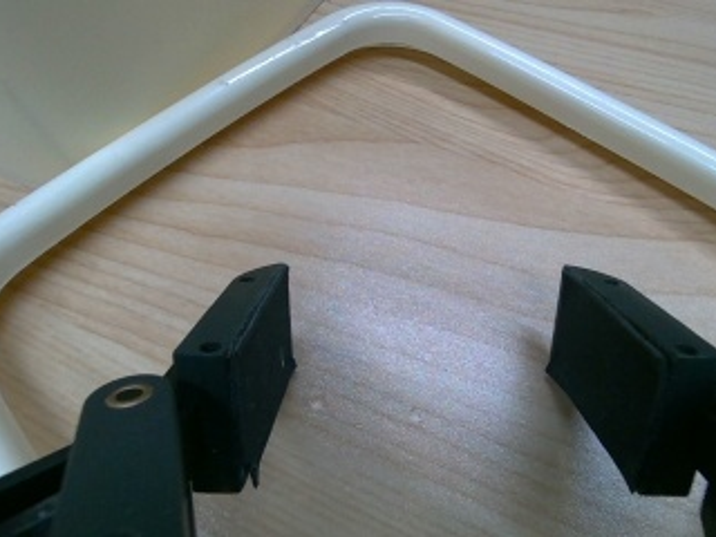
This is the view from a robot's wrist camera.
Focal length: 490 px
range to pixel [135, 50]: 11.9 cm.
measured distance pixel [466, 204] to pixel [462, 126]: 3.0 cm.
3D dist pixel [135, 50] to pixel [645, 388]: 12.8 cm.
pixel [462, 126] distance to camera: 14.3 cm.
line length pixel [665, 242] to pixel [159, 347]: 12.6 cm.
camera range to pixel [665, 242]: 12.0 cm.
pixel [159, 347] depth: 11.1 cm.
